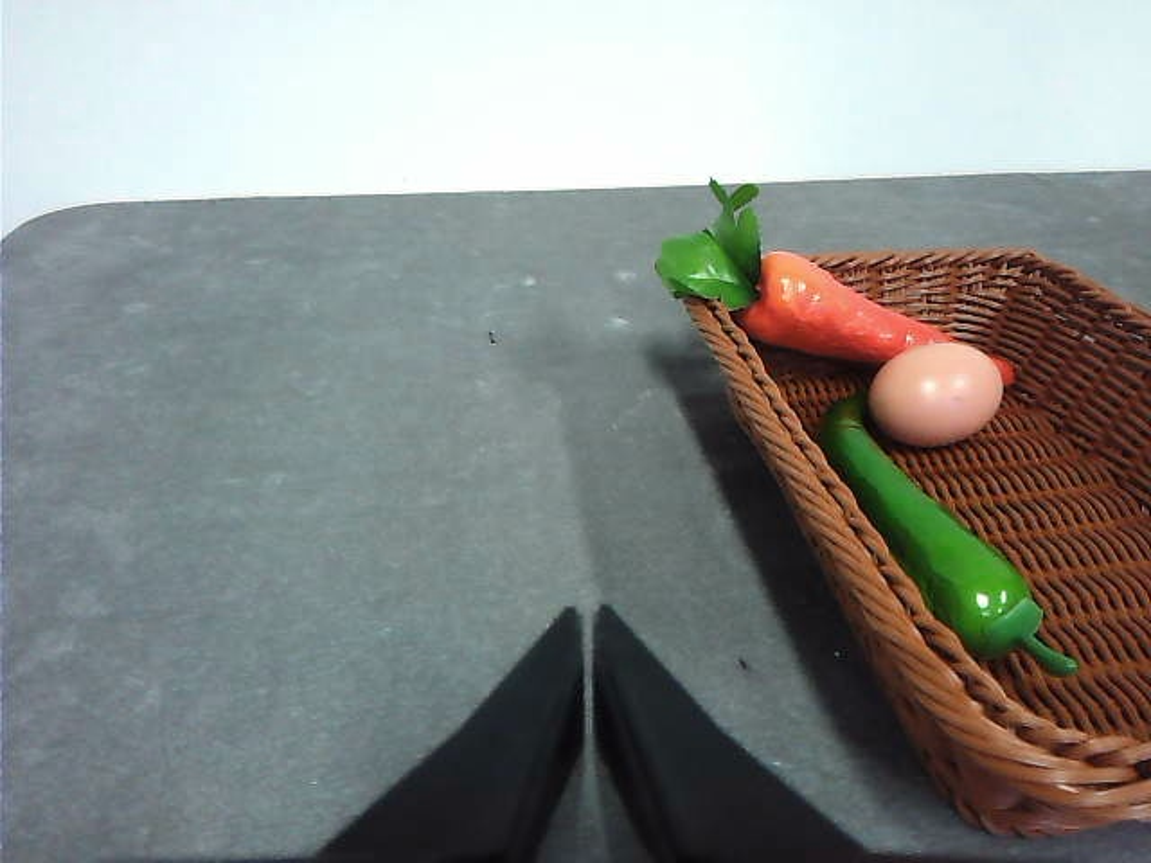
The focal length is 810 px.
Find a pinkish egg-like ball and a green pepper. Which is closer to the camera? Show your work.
Pinkish egg-like ball: pixel (937, 394), depth ≈ 34.1 cm
Green pepper: pixel (973, 588), depth ≈ 24.9 cm
Comparison: 24.9 < 34.1
Closer to the camera: green pepper
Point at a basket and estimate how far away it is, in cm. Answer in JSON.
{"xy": [1036, 754], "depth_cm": 17.3}
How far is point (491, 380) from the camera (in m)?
0.45
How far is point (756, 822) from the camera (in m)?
0.07
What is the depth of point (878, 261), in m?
0.43
